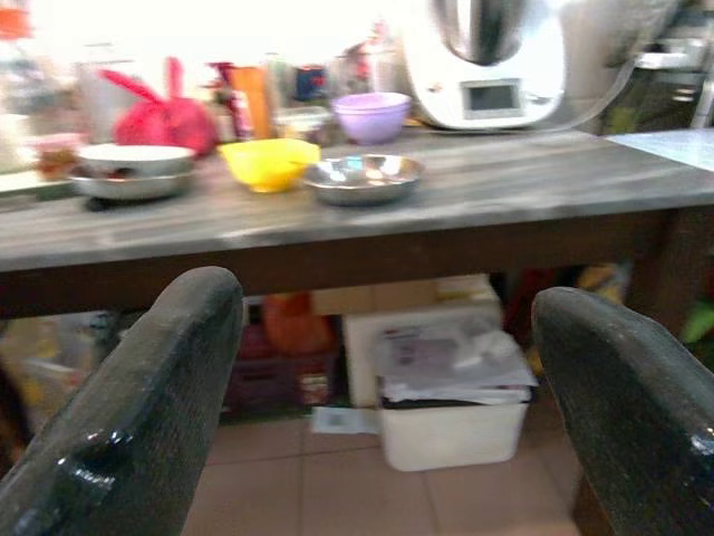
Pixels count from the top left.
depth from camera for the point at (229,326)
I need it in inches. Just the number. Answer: 3.6
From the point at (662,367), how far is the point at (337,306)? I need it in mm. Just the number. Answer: 1027
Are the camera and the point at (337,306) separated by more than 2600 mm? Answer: No
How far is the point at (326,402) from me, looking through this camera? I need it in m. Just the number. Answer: 1.214
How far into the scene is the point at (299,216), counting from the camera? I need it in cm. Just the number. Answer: 52.4
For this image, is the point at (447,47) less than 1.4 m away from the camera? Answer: Yes
